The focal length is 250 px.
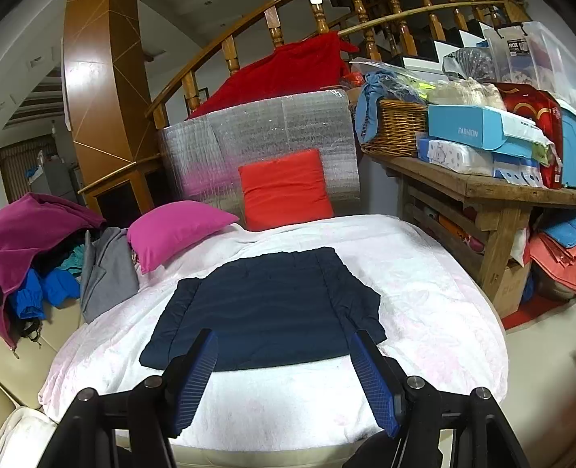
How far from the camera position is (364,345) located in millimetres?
97

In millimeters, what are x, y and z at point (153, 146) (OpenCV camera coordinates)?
(-737, -513, 1187)

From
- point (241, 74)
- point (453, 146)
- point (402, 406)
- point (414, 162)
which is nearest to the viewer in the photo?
point (402, 406)

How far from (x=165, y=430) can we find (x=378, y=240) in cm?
81.8

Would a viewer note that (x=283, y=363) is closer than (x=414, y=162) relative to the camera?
Yes

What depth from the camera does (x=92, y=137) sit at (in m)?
0.919

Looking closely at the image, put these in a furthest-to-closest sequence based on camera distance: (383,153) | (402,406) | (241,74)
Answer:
(241,74) → (383,153) → (402,406)

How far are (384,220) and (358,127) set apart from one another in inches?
14.58

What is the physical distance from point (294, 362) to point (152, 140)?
1331mm

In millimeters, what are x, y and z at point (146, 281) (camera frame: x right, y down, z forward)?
(-548, 172, 841)

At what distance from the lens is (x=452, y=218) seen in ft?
2.792

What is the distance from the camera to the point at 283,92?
1.091 metres

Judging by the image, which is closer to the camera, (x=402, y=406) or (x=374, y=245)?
(x=402, y=406)

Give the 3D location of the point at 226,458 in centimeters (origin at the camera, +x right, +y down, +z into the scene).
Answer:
(-10.6, 38.7, 29.1)

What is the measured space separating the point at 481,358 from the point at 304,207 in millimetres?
904

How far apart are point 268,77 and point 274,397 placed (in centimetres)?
127.8

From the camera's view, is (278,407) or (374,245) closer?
(278,407)

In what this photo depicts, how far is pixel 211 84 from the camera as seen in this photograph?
372.3 centimetres

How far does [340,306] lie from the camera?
45.1 cm

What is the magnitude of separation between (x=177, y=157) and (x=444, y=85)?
124.3 centimetres

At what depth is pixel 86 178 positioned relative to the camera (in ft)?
3.261

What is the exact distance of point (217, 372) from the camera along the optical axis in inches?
16.46

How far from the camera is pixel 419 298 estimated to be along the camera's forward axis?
50.8 cm
